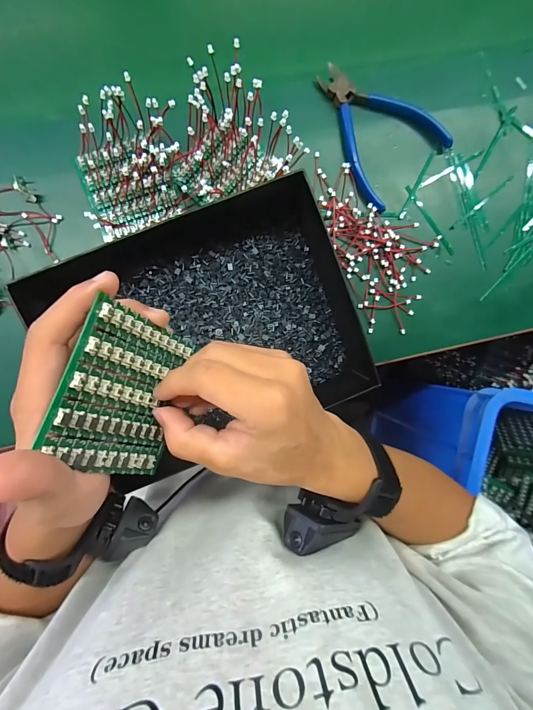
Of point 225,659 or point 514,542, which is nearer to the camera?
point 225,659

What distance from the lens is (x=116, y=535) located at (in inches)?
9.70

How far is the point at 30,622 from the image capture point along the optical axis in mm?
239

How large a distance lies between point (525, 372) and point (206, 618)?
68.8 cm

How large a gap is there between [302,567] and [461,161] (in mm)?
418

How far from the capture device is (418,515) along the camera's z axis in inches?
11.63

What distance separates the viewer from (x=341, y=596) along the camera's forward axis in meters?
0.202

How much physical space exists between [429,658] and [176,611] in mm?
139

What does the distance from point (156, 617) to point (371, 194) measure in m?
0.390

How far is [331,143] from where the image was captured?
13.85 inches

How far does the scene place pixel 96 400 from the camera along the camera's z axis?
0.566ft

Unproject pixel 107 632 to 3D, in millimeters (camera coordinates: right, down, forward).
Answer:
(-90, 156, 190)

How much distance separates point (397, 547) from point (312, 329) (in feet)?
0.659

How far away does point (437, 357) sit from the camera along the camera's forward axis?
72.1 centimetres

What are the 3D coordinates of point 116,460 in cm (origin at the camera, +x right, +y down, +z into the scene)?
(-8.3, 5.8, 18.6)

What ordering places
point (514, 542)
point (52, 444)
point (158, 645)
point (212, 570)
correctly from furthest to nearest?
point (514, 542) > point (212, 570) > point (158, 645) > point (52, 444)

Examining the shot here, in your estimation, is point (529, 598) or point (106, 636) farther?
point (529, 598)

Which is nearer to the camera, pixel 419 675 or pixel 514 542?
pixel 419 675

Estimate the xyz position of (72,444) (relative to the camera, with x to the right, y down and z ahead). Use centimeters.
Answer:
(-9.5, 4.4, 16.5)

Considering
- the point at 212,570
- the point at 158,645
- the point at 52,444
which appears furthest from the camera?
the point at 212,570

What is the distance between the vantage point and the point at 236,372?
17.5cm

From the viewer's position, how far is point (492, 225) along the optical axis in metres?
0.370
